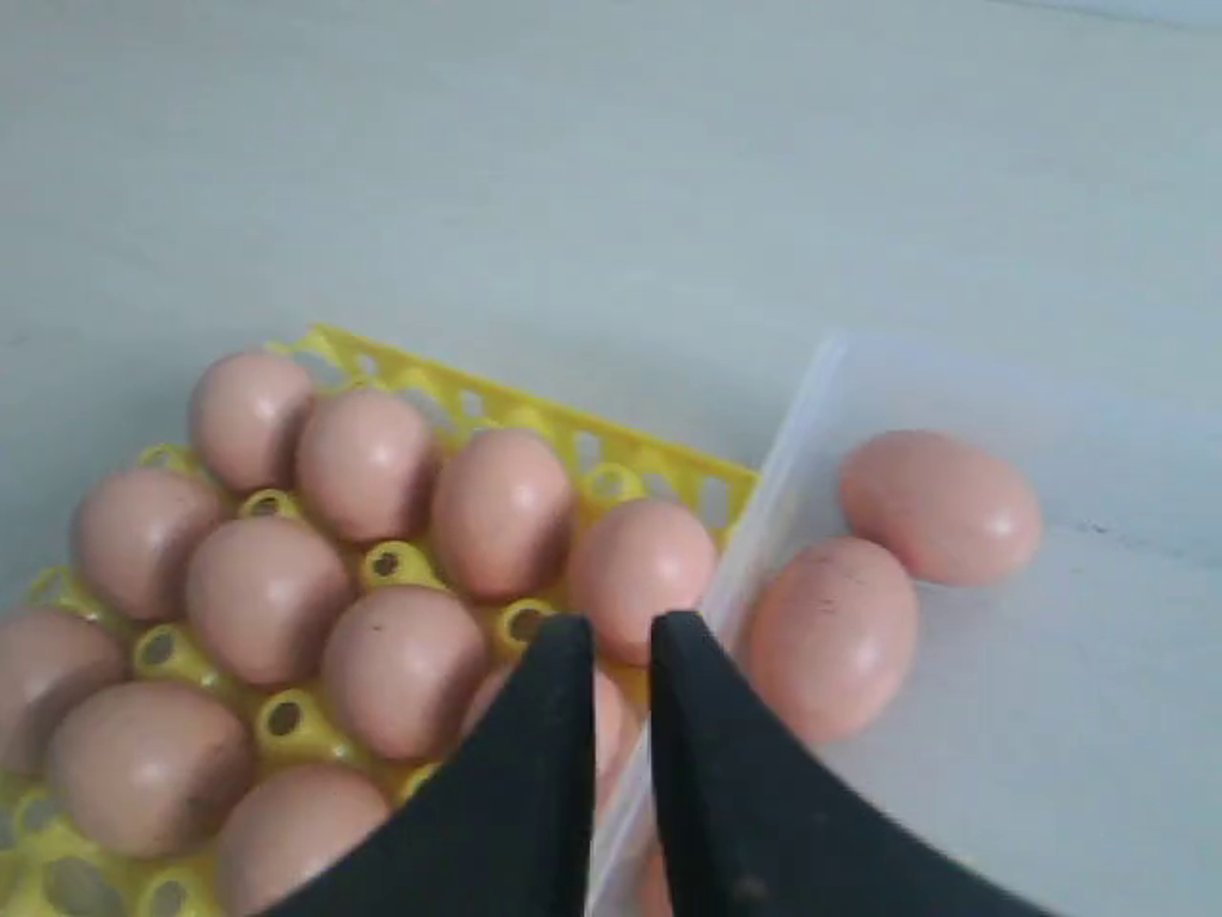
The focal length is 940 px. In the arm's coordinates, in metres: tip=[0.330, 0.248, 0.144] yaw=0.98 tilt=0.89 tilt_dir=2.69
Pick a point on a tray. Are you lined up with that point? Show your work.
Tray: at (518, 405)
Where the gripper would land, going straight down: (700, 840)
Offset right in the image ≈ -0.053 m
Offset up in the image ≈ 0.129 m
Image right, in the arm's axes = (cos(yaw), sin(yaw)) = (cos(0.98), sin(0.98)) = (0.557, 0.830)
Image up, in the arm's axes = (-sin(yaw), cos(yaw)) = (-0.830, 0.557)
Move = offset right × image right + offset up × image up = -0.053 × (0.557, 0.830) + 0.129 × (-0.830, 0.557) = (-0.137, 0.028) m
New position = tip + move = (0.330, 0.248) + (-0.137, 0.028) = (0.193, 0.276) m
Length of the move = √((-0.137)² + 0.028²) = 0.140 m
Lined up (within 0.02 m)? 0.140 ≥ 0.02, so no
